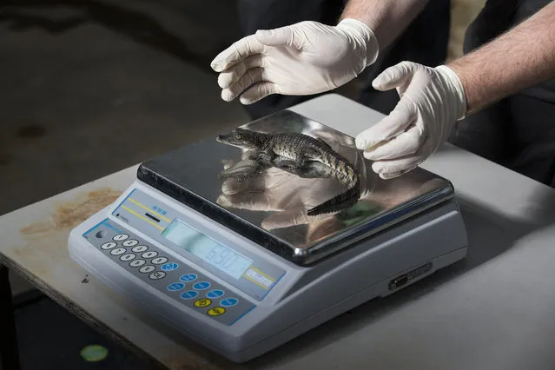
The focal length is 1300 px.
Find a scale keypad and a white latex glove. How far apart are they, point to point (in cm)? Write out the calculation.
Scale keypad: at (168, 274), depth ≈ 137.7 cm
White latex glove: at (295, 59), depth ≈ 159.5 cm
Gap in the image plane ≈ 28.3 cm
Depth gap = 159.5 − 137.7 = 21.8 cm
Straight-line distance = √(gap in the image plane² + depth gap²) = √(28.3² + 21.8²) = 35.7 cm
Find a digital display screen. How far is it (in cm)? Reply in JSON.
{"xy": [207, 248], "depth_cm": 139.1}
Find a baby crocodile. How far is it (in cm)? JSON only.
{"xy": [298, 158], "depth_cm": 148.9}
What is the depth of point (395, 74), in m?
1.448
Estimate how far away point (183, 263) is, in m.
1.390
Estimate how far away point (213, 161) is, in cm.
150.6
